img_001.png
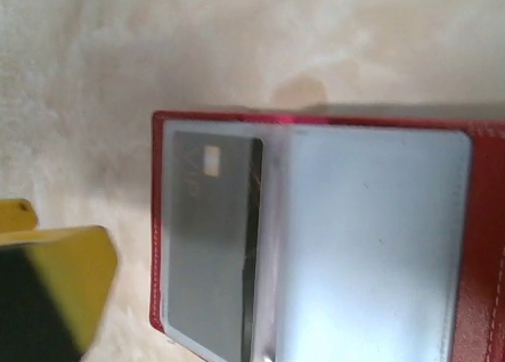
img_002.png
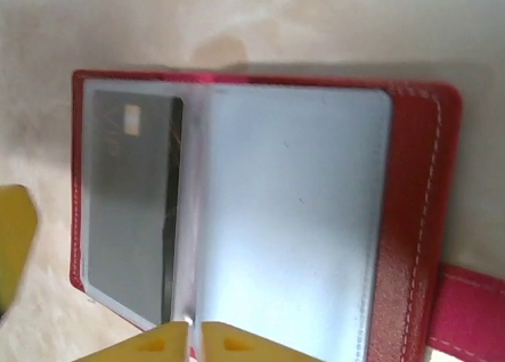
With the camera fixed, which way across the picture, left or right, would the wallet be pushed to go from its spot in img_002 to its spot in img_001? right
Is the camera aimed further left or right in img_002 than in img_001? right
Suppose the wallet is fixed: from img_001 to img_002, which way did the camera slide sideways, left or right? right
